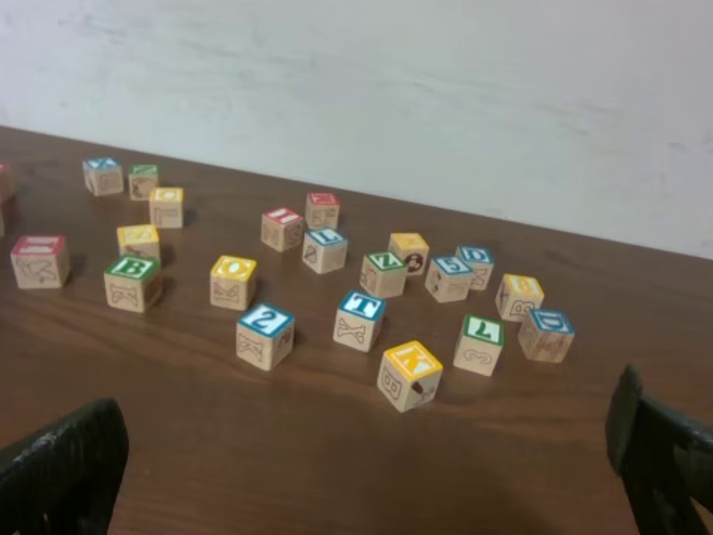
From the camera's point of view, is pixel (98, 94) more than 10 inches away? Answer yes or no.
Yes
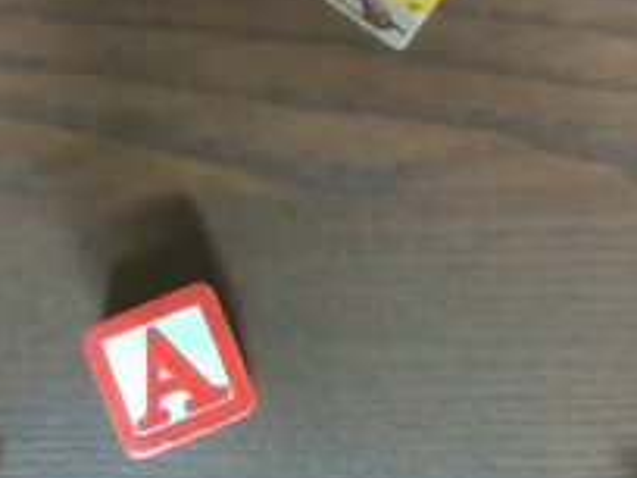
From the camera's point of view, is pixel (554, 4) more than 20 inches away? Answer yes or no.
No
